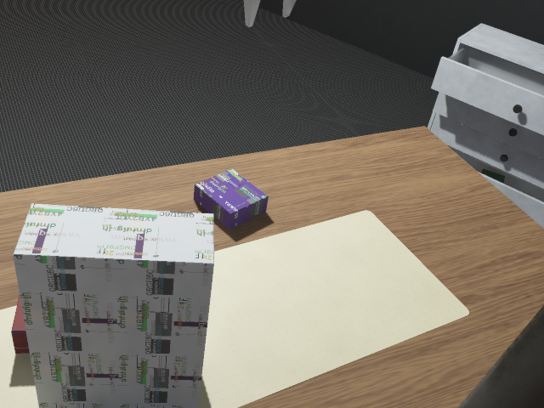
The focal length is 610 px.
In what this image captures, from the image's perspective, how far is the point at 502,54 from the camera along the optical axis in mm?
2103

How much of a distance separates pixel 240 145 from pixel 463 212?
5.850 feet

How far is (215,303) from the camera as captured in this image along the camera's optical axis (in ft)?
2.426

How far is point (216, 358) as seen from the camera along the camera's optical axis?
2.223 feet

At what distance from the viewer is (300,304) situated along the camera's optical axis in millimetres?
758

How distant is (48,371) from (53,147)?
2.065 metres

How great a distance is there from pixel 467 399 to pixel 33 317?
35.3 cm

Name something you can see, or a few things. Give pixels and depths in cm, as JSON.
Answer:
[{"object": "box", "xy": [230, 198], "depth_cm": 85.8}]

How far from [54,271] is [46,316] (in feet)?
0.183

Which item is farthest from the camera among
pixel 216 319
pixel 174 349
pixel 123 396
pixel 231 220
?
pixel 231 220

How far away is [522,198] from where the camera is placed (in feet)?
7.228

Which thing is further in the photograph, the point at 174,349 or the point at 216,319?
the point at 216,319

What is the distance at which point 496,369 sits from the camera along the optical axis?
304 mm

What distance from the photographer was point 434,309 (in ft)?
2.573

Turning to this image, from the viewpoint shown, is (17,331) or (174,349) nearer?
(174,349)

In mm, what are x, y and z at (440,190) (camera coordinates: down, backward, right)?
(-21, -995, 270)

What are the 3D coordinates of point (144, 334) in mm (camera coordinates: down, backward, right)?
(115, -537, -113)

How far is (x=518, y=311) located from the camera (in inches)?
31.63
